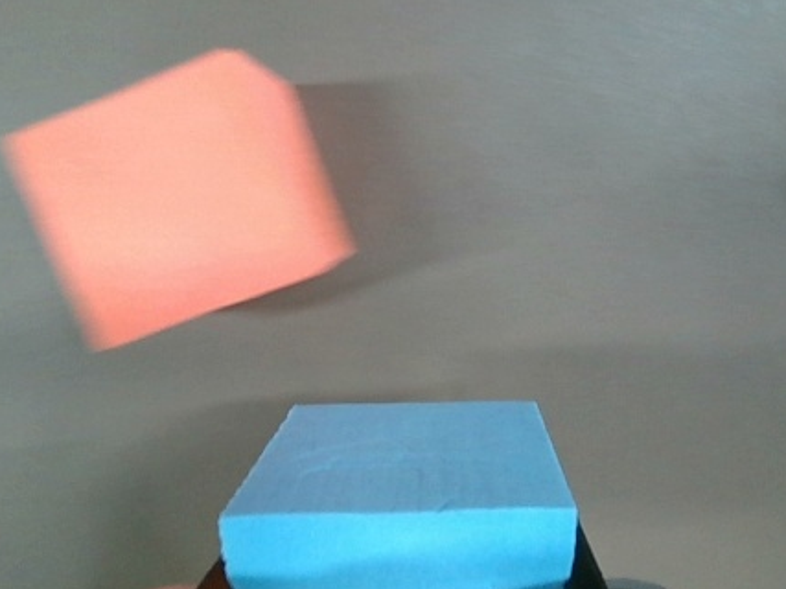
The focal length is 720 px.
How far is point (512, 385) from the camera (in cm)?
25.0
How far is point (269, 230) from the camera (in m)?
0.184
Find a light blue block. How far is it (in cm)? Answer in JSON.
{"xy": [400, 534], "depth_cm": 11.9}
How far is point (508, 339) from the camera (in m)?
0.248
